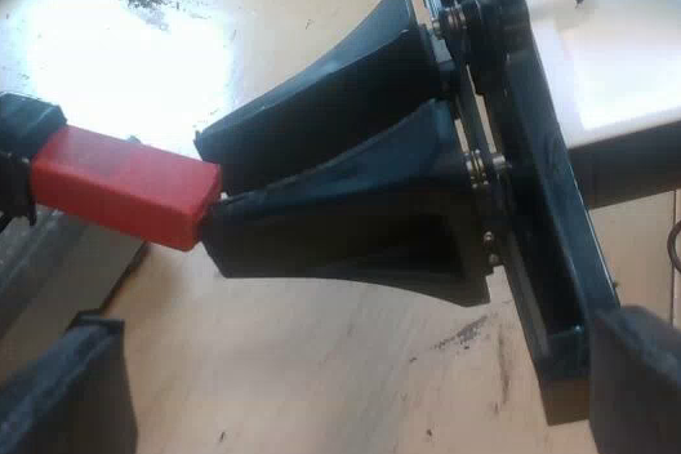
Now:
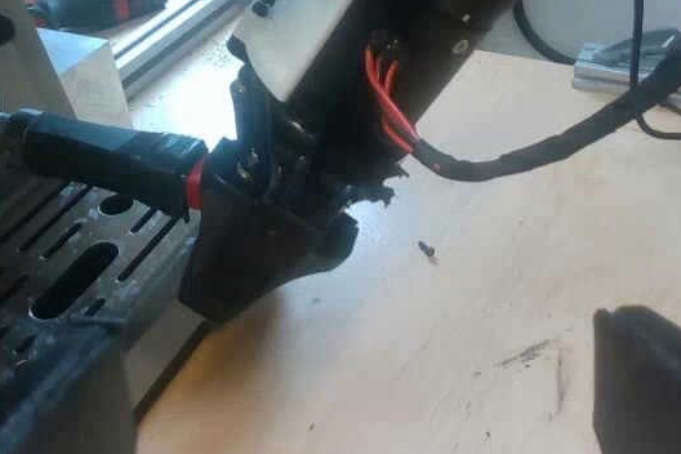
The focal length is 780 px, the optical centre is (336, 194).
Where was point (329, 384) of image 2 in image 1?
[241, 380]
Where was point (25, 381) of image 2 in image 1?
on the gripper
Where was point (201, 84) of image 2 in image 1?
[59, 2]
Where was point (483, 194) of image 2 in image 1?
hidden
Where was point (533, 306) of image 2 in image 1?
hidden
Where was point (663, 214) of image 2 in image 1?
hidden
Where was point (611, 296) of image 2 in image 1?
hidden
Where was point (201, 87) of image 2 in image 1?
[59, 5]
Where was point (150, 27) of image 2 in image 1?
out of view
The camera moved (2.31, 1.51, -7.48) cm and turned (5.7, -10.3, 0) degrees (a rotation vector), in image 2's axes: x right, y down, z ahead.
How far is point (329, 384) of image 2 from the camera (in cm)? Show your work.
In image 1: (241, 380)
Lens distortion: small
Without the rotation = (241, 380) rotated by (-5.7, 10.3, 0) degrees = (381, 463)
Shift in y = 463 − 384 = 79 px
Pixels from centre = 463 − 194 = 269 px
Depth = (focal length × move down − pixels from centre × move ahead) / shift = (780 × 1.51 − 269 × (-7.48)) / 79 = (1177.8 − (-2012.12)) / 79 = 3189.92 / 79 = 40.4 cm
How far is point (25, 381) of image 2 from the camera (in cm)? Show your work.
In image 1: it moves with the camera, so can't triangulate
Estimated depth ≈ 9.6 cm
